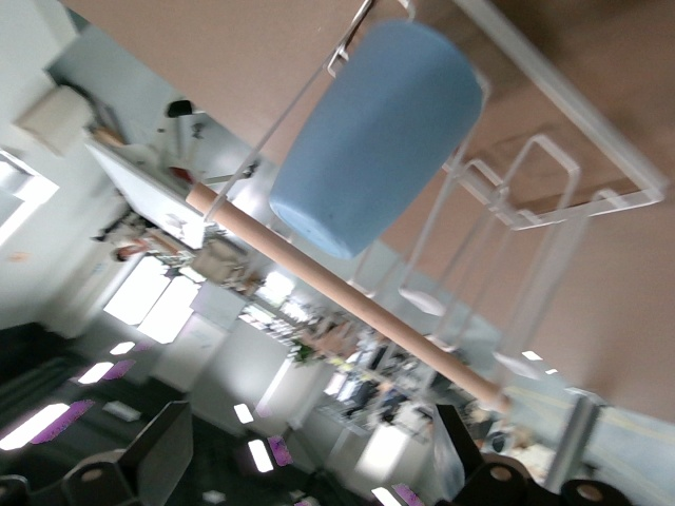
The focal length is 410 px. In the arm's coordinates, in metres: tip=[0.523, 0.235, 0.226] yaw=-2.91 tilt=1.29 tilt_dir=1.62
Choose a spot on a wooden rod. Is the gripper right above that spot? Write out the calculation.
Wooden rod: at (235, 220)
Going straight down, the gripper lands at: (544, 12)
Offset right in the picture ≈ -0.090 m
Offset up in the picture ≈ -0.039 m
Picture right, in the arm's axes = (cos(yaw), sin(yaw)) = (cos(-2.91), sin(-2.91)) = (-0.973, -0.230)
Picture up, in the arm's axes = (-sin(yaw), cos(yaw)) = (0.230, -0.973)
Move = offset right · picture right + offset up · picture up = -0.090 · (-0.973, -0.230) + (-0.039) · (0.230, -0.973) = (0.079, 0.059) m
Target = tip + move = (0.523, 0.235) + (0.079, 0.059) = (0.602, 0.294) m
Distance to move = √(0.079² + 0.059²) = 0.099 m
Lined up (within 0.02 m)? 0.099 ≥ 0.02, so no
